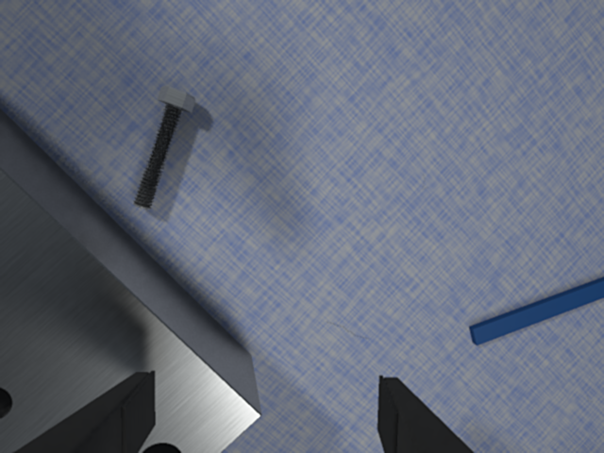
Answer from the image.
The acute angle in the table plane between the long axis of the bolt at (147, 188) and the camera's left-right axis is 70°.
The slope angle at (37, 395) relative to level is 0°.
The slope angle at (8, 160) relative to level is 90°.
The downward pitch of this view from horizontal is 77°.
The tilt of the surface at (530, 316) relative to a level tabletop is 0°.
